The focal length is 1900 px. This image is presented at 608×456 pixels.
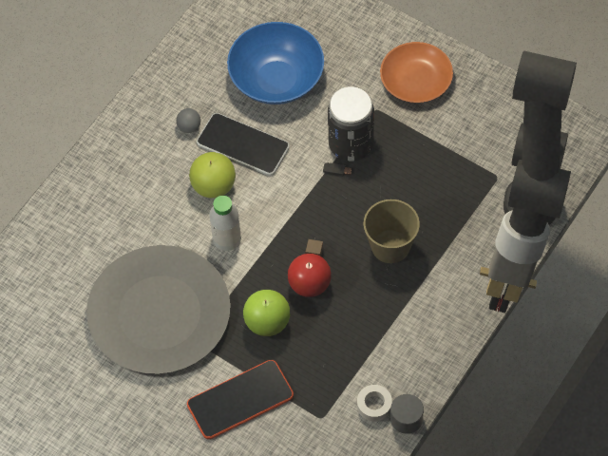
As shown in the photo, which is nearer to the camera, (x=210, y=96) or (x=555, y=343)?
(x=210, y=96)

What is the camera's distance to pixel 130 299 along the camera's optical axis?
3.139m

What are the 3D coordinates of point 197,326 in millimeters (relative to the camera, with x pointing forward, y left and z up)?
(3112, 175, -161)

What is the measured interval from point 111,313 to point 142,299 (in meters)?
0.057

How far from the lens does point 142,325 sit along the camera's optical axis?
3.116m

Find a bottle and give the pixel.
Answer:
(225,224)

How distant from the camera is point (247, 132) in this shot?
3.288 metres

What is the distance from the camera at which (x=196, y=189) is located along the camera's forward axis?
126.03 inches

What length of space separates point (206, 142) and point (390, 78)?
345mm

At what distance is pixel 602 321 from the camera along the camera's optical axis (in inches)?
102.93

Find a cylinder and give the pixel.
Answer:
(407, 413)

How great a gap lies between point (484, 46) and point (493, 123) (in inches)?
34.31

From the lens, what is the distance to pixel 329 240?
3189mm

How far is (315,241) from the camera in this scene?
316.0cm

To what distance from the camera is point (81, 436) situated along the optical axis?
3028 mm

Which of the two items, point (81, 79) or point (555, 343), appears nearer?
point (555, 343)

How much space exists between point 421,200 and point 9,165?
114.6 centimetres

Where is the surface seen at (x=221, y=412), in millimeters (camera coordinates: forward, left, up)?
(3032, 131, -295)

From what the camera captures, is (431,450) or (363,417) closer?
(363,417)
